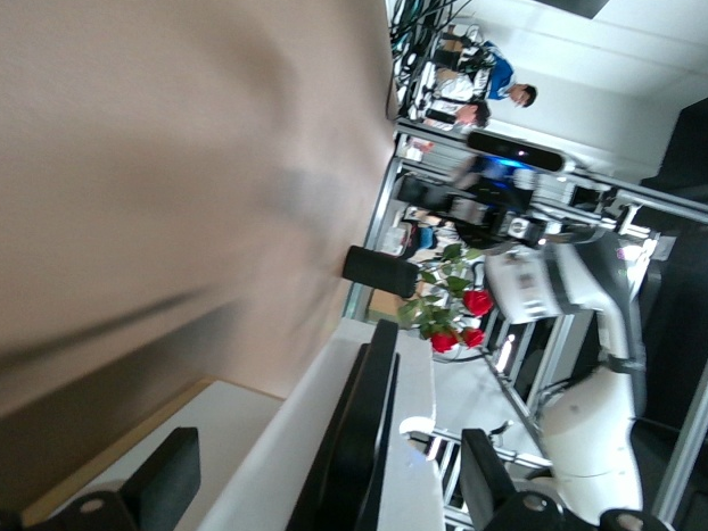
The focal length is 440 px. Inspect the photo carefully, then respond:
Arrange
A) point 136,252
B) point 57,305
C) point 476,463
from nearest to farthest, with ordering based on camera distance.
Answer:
point 476,463
point 57,305
point 136,252

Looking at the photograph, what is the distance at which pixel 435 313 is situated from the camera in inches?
43.56

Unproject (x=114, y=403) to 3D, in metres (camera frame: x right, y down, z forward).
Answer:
(-0.151, 0.087, 0.277)

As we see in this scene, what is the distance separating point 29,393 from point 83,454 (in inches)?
3.12

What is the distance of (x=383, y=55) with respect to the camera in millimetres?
817

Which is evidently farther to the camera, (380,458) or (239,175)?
(239,175)

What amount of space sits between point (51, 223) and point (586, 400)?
601mm

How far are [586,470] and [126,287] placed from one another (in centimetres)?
58.7

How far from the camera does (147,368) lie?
306mm

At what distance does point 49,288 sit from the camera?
0.197 meters

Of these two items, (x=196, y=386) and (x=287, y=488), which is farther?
(x=196, y=386)

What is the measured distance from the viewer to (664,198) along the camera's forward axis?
1.250m

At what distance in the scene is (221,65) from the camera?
28.1 cm

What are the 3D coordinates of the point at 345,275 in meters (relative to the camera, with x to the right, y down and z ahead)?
(-0.022, 0.027, 1.161)

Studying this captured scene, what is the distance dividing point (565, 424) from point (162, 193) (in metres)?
0.558

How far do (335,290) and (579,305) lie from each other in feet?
2.484

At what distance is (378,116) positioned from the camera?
3.299 ft

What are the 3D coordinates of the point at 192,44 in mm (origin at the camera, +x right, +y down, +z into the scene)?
(-89, -122, 245)

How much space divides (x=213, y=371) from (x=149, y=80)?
11.49 inches

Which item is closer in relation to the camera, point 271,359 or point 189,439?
point 189,439

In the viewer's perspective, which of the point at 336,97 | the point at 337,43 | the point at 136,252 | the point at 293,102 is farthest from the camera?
the point at 336,97

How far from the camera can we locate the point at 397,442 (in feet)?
0.640

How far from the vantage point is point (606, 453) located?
0.550 metres
